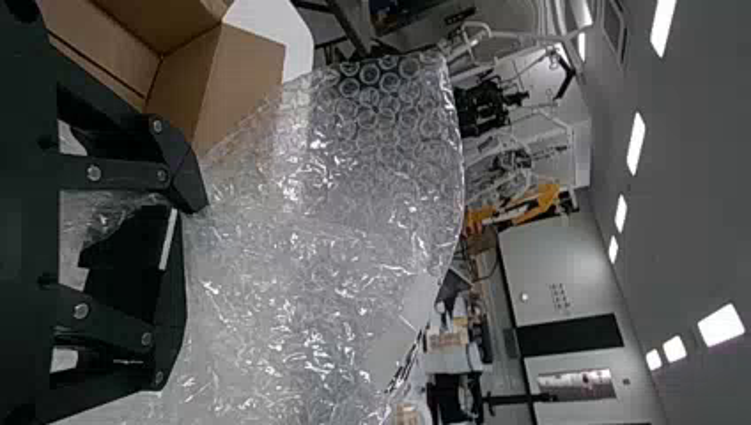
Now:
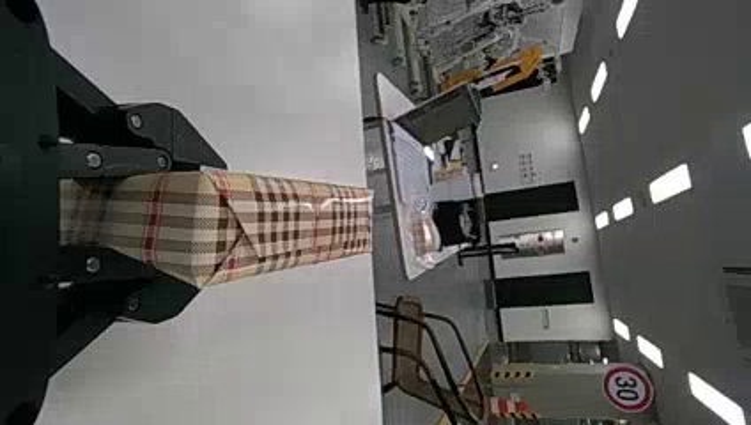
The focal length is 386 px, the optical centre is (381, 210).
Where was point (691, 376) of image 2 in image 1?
out of view
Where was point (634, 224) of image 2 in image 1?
[691, 369]
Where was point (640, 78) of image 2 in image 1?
[661, 213]
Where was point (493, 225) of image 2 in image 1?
[529, 362]
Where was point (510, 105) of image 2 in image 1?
[535, 234]
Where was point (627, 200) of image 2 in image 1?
[678, 340]
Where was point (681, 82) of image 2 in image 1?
[703, 219]
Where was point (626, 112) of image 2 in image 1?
[654, 245]
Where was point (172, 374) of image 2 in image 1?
out of view
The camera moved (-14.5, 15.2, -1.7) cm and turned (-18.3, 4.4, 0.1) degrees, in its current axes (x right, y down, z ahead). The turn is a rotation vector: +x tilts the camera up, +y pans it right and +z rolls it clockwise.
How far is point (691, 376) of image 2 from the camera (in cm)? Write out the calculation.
In image 1: out of view, so can't triangulate
Estimated depth ~ 461.1 cm
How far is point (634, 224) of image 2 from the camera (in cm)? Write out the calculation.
In image 1: (691, 369)
Lens distortion: small
Corrected for the turn = (691, 369) rotated by (18.3, -4.4, -0.1) degrees = (626, 233)
Shift in y = 233 - 224 = 9 px, too small to triangulate
Estimated depth ~ 616.3 cm
